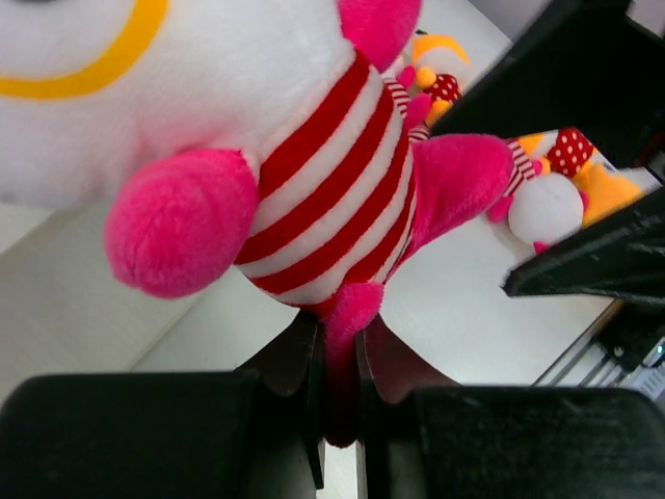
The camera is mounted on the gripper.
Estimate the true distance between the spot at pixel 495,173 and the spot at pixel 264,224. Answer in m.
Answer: Close to 0.078 meters.
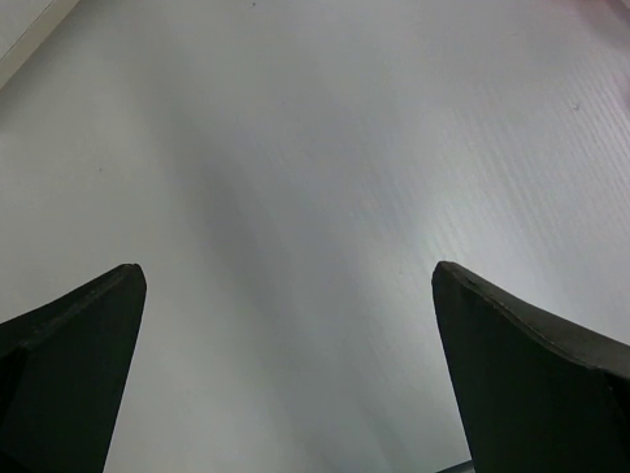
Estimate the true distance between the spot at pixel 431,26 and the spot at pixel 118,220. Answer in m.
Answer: Close to 0.219 meters.
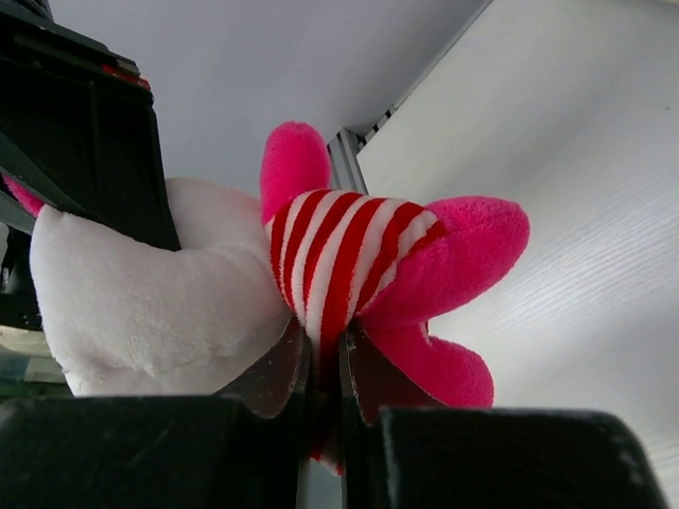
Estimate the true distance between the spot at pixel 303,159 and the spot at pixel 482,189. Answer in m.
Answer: Close to 0.335 meters.
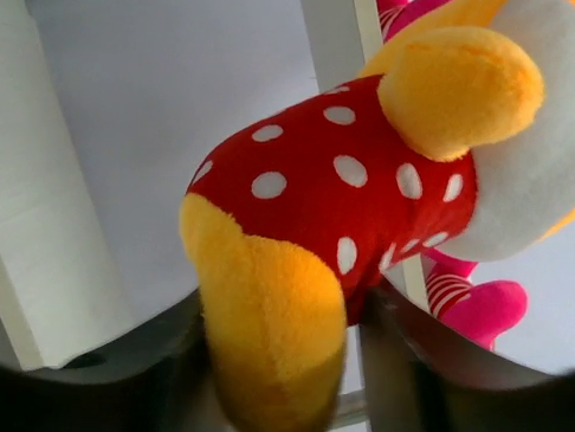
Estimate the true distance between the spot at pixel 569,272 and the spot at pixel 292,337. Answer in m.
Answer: Close to 0.811 meters.
